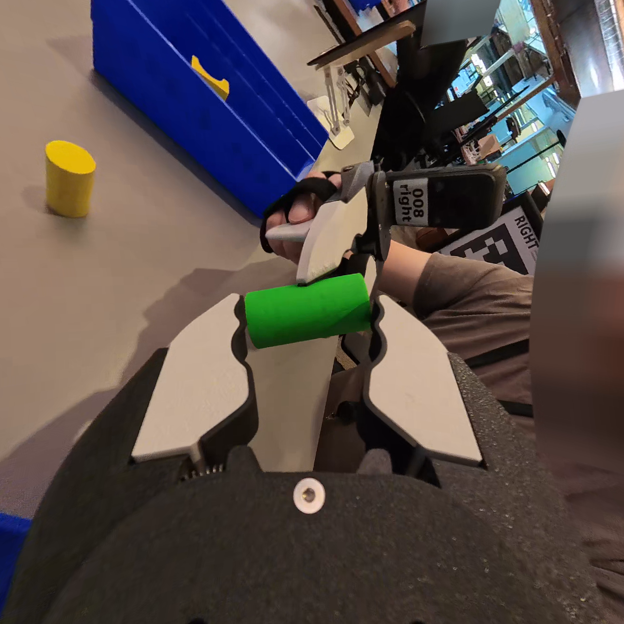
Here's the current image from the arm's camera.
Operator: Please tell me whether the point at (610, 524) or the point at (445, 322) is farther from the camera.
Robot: Looks like the point at (445, 322).
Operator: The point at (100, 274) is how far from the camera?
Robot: Around 252 millimetres.
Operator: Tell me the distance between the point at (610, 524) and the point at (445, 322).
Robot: approx 264 millimetres
